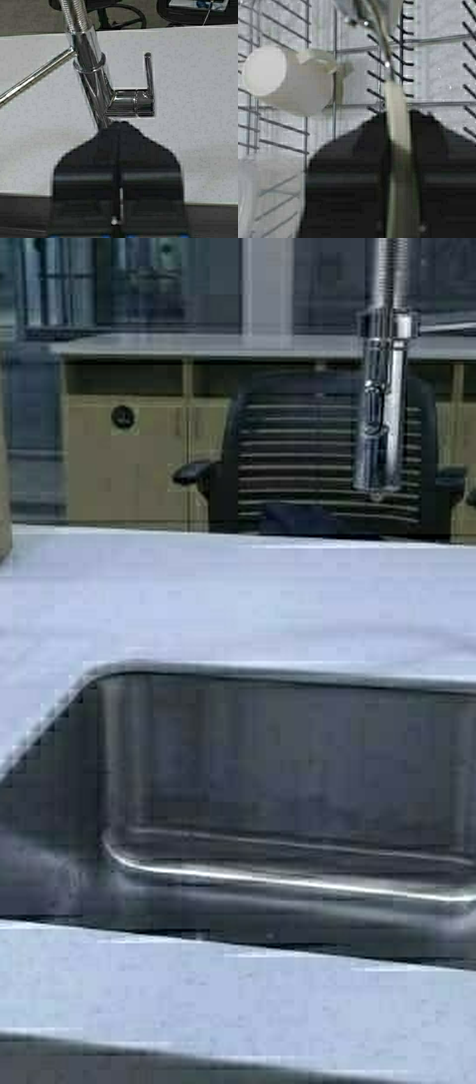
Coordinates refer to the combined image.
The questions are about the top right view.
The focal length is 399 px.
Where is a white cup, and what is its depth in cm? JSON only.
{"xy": [283, 78], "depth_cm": 40.7}
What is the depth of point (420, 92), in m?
0.44
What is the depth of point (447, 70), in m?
0.42
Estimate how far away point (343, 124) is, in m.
0.49
